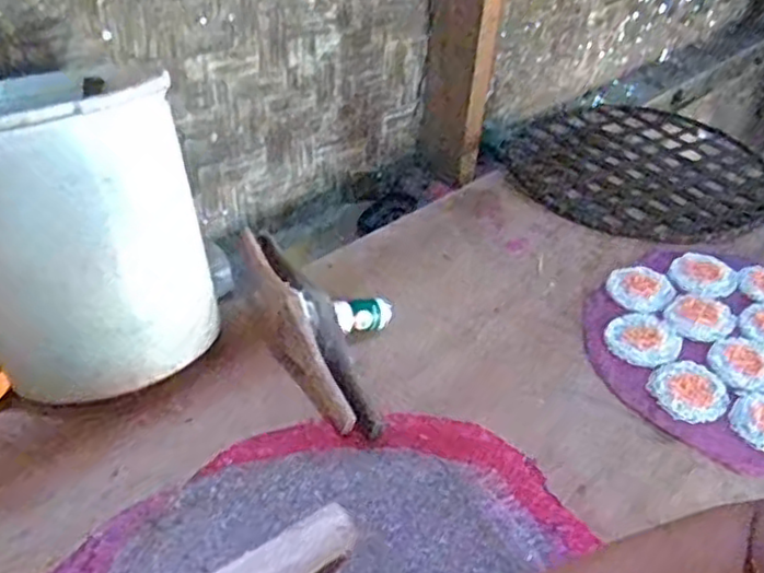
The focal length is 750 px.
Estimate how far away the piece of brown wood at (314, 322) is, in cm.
74.1
